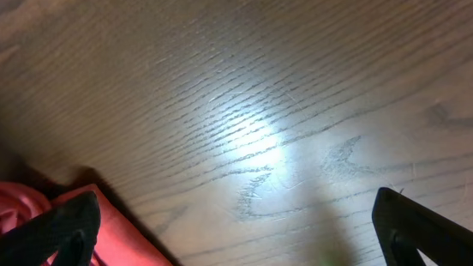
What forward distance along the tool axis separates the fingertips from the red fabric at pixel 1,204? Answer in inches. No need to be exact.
Moving straight along its axis, the tool tip reaches the level of the red fabric at pixel 1,204 after 4 inches.
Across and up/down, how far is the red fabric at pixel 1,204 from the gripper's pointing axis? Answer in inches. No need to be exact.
The sideways and vertical offset from the gripper's axis to the red fabric at pixel 1,204 is 8 inches to the left and 4 inches down.
